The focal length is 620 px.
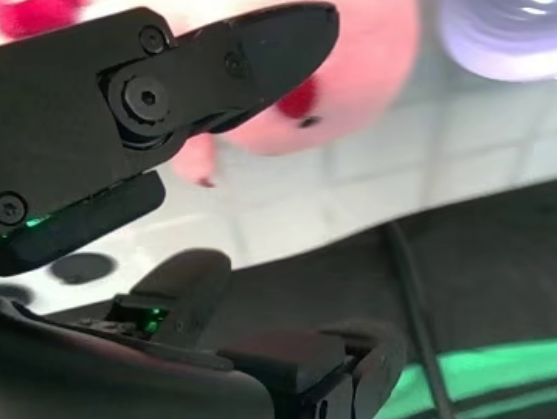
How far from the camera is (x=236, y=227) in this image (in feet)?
1.769

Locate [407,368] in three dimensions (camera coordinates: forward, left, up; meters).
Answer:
(0.866, -0.186, -0.230)

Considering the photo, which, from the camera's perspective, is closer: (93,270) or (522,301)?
(93,270)

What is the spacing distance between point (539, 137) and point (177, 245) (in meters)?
0.327

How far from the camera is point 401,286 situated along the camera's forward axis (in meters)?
0.933

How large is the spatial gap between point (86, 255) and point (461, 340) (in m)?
0.560

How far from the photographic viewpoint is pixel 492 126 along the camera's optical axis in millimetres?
494

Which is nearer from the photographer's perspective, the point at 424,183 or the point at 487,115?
the point at 487,115

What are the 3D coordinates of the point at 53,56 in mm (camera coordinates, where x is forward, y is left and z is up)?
(81, 29, 20)

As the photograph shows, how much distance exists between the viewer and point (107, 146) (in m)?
0.087

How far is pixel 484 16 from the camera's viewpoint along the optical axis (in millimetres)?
371

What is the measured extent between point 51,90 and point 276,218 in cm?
46.4

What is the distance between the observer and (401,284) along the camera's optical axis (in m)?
0.932

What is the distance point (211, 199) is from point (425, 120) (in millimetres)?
177

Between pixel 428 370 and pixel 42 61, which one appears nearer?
pixel 42 61

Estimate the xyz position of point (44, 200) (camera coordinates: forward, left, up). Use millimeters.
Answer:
(79, 30, 1)

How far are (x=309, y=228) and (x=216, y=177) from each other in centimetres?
13.9

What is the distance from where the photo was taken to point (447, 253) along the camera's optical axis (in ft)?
3.006

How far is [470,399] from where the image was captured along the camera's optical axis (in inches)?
41.46

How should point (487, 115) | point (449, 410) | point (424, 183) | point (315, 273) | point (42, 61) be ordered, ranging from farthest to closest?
point (315, 273), point (449, 410), point (424, 183), point (487, 115), point (42, 61)

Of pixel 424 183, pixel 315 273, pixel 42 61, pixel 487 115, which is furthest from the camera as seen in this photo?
pixel 315 273

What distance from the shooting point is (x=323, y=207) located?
547 mm

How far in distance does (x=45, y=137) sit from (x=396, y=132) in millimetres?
417
